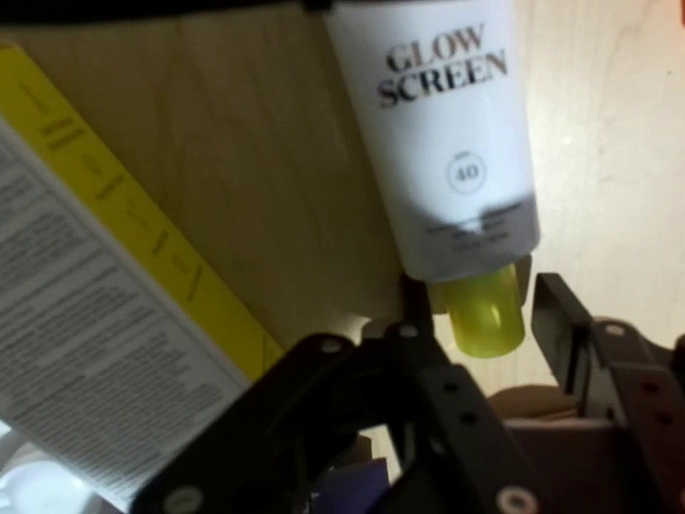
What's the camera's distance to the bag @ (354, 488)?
0.164 m.
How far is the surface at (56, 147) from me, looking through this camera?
0.112 m.
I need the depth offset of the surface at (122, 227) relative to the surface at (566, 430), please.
0.025 m.
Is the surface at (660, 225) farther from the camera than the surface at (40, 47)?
Yep.
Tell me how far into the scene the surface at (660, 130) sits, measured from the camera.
0.158 m.
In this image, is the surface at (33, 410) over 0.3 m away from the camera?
Nope.
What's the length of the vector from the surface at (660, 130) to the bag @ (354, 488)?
0.149 m.
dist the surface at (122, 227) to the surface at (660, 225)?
0.166 m.
